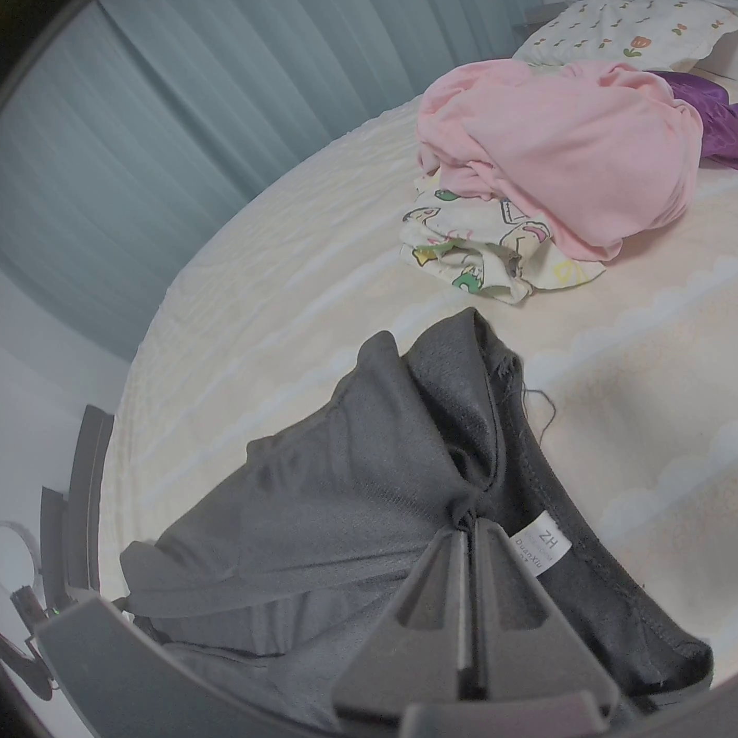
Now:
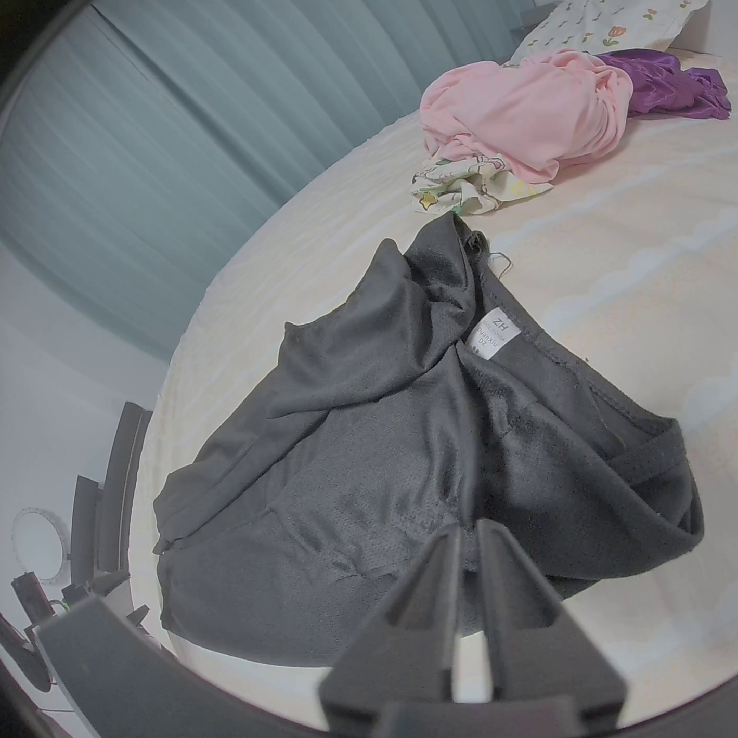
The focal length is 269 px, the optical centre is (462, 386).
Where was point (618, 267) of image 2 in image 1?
[695, 447]
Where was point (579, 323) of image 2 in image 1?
[642, 535]
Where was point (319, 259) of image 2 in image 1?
[279, 305]
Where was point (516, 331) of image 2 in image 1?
[566, 546]
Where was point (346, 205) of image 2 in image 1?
[316, 224]
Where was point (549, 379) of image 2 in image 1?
[599, 608]
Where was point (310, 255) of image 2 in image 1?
[269, 293]
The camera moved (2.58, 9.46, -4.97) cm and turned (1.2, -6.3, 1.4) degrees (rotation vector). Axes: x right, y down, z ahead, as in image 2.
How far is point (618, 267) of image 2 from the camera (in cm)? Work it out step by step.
Same point in image 1: (695, 447)
Lens distortion: too large to triangulate
Depth ≈ 13.3 cm
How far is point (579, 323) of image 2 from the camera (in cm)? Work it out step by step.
Same point in image 1: (642, 535)
Lens distortion: too large to triangulate
Depth ≈ 13.1 cm
